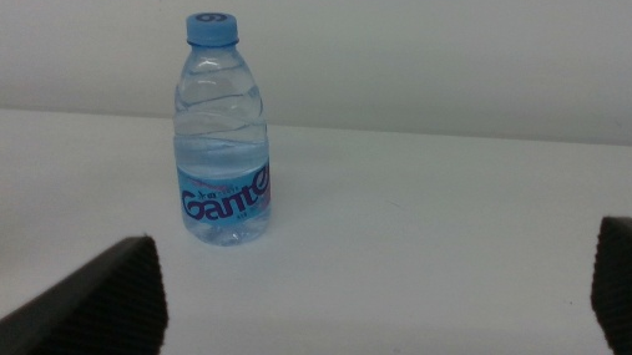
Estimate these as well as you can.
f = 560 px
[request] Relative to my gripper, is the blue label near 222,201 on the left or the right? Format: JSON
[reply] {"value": "left"}
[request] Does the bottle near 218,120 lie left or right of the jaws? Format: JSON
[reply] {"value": "left"}
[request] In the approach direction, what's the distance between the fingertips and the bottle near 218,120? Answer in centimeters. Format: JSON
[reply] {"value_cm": 26.6}
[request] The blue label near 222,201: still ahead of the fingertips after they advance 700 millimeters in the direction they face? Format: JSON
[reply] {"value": false}
